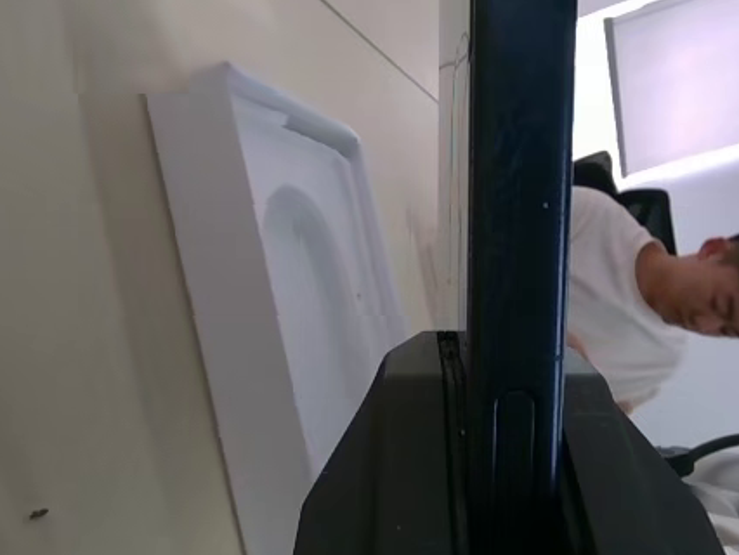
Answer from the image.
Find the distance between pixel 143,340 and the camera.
17.9 cm
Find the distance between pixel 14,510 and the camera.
13.4 cm
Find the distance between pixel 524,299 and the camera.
6.2 cm
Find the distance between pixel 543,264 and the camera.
6.2 cm
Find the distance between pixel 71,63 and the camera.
18.2 cm
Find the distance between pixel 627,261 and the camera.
99.4 cm
